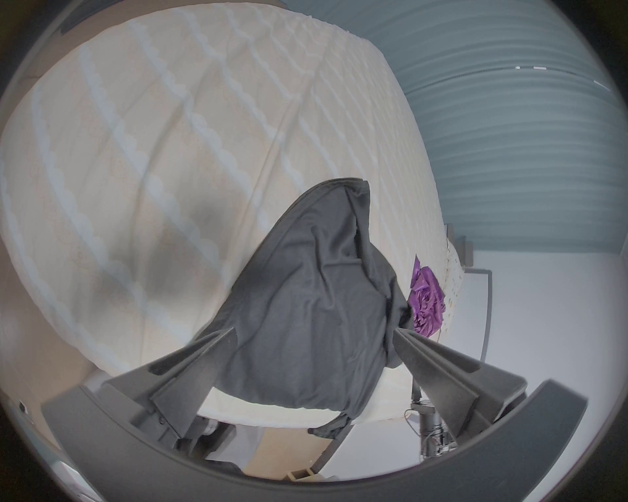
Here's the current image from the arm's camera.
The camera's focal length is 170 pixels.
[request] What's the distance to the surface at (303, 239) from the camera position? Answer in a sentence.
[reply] Seen from the camera, the surface at (303, 239) lies at a depth of 8.6 inches.
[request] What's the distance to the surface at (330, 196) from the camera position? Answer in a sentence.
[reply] Seen from the camera, the surface at (330, 196) lies at a depth of 9.9 inches.
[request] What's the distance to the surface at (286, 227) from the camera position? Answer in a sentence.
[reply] Seen from the camera, the surface at (286, 227) lies at a depth of 7.9 inches.
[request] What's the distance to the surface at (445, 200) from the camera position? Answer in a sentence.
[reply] Seen from the camera, the surface at (445, 200) lies at a depth of 52.9 inches.
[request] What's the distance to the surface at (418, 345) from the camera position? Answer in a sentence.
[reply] Seen from the camera, the surface at (418, 345) lies at a depth of 2.6 inches.
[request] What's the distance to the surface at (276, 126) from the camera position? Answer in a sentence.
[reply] Seen from the camera, the surface at (276, 126) lies at a depth of 7.5 inches.
